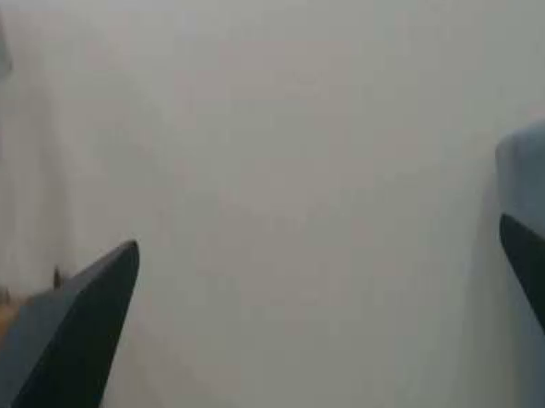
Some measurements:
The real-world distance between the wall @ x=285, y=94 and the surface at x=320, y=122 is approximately 7.9 cm.
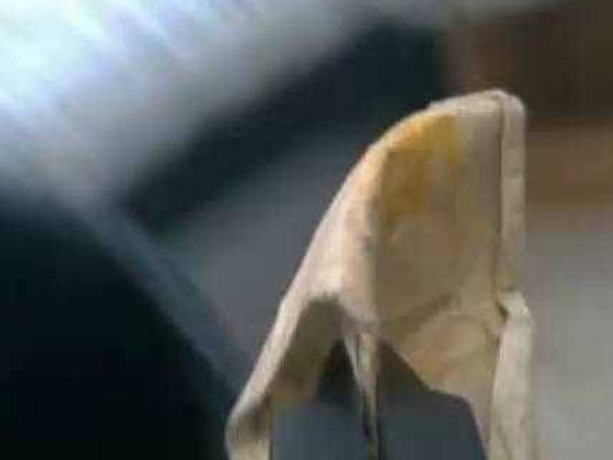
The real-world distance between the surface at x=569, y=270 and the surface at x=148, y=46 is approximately 58.5 cm.
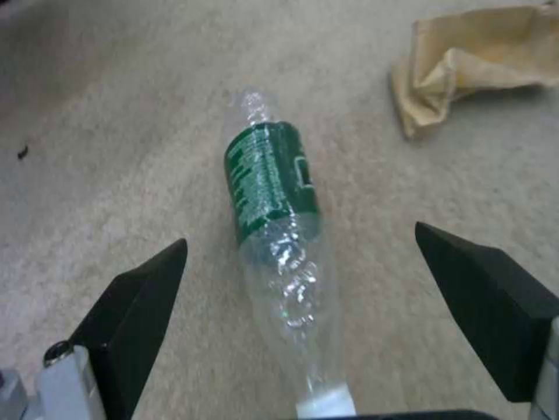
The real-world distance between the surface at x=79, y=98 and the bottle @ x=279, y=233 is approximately 24.2 cm.
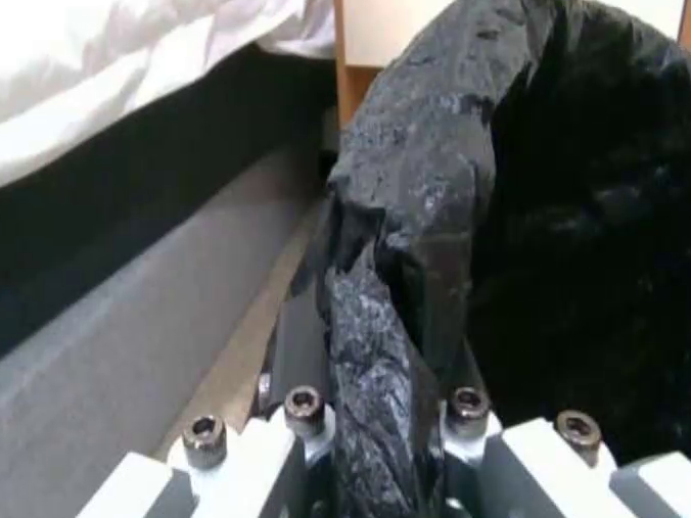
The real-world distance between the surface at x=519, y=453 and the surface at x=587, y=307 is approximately 15.1 cm.
